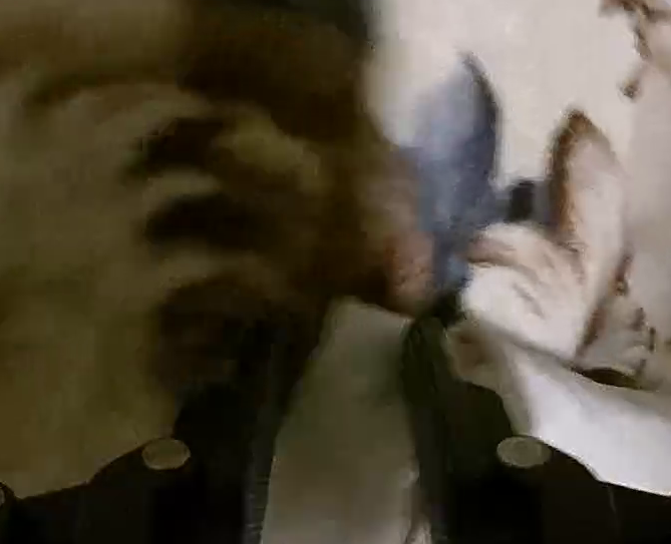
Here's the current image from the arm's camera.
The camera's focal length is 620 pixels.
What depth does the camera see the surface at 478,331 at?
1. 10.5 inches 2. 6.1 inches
2.
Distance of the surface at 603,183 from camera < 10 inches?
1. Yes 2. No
1.
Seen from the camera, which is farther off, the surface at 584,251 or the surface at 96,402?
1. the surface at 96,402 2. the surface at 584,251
2.
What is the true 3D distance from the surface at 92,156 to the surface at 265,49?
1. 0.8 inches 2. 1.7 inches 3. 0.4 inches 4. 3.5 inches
2.
